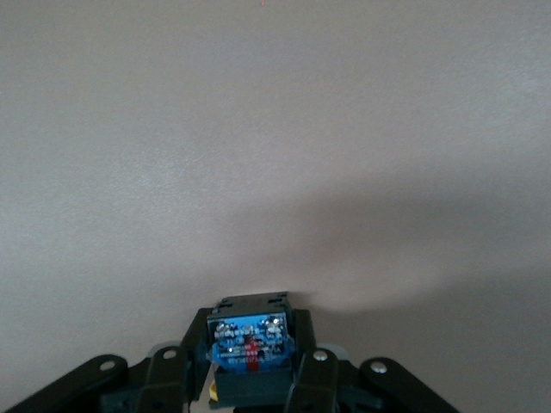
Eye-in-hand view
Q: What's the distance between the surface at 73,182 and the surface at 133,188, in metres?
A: Roughly 0.033 metres.
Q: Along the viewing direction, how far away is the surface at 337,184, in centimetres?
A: Roughly 15.6 centimetres.
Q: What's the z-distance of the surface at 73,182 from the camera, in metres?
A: Roughly 0.170 metres.
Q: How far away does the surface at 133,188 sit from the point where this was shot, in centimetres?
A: Roughly 16.6 centimetres.
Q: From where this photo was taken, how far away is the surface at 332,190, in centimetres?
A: Roughly 15.6 centimetres.
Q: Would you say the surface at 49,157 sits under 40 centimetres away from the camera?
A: Yes.
